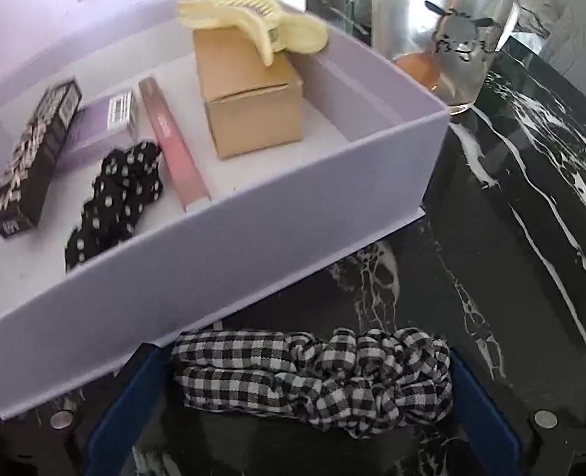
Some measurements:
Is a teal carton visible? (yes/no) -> No.
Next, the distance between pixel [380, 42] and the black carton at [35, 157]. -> 20.0 cm.
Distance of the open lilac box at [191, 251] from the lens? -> 9.0 cm.
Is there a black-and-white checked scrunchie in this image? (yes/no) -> Yes.
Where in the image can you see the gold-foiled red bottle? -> Not in the image.
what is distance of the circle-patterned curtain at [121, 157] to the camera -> No circle-patterned curtain in view.
